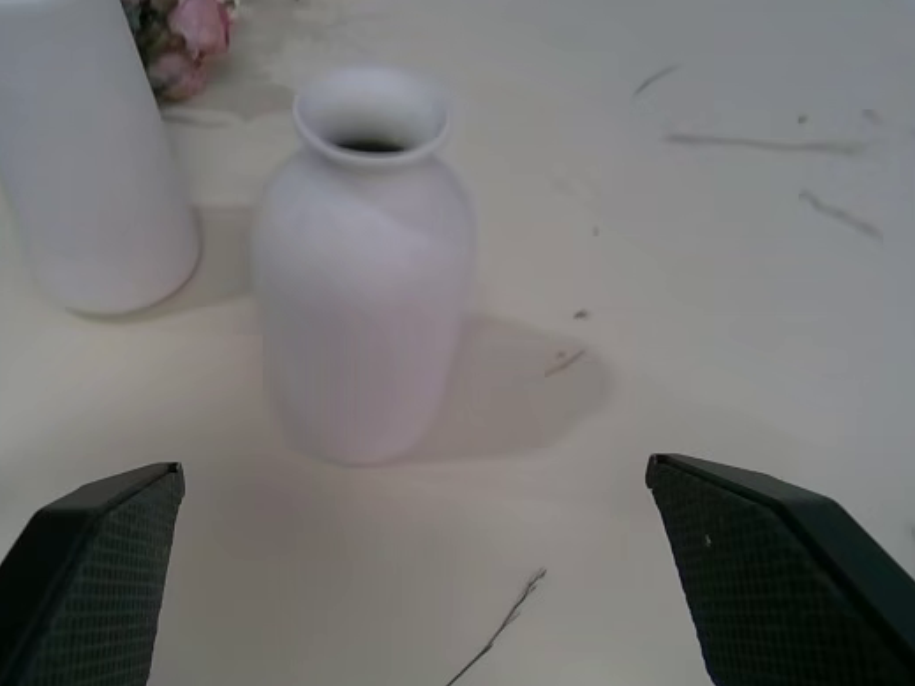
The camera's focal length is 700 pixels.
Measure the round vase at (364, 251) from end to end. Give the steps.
True size ≈ 14.0 cm
Opposite edges: (364, 67), (364, 462)
Size in pixels = 462 - 67 = 395 px
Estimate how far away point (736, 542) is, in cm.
8.1
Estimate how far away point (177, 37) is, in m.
0.368
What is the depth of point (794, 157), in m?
0.426
